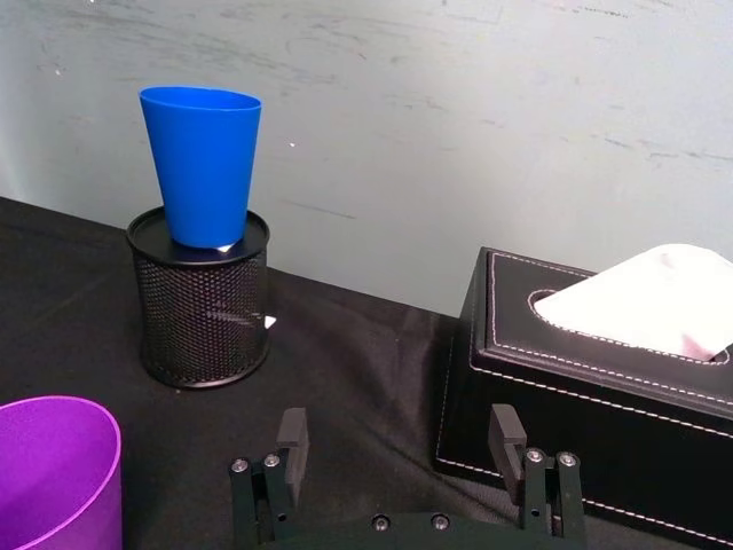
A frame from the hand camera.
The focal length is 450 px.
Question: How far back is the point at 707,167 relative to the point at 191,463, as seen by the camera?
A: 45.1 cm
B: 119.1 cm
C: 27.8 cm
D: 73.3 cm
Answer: C

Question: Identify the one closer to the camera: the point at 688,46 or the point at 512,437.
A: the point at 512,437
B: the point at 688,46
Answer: A

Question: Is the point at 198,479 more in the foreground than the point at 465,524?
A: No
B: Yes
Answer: A

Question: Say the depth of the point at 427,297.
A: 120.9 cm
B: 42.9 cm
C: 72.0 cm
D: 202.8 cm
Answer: C

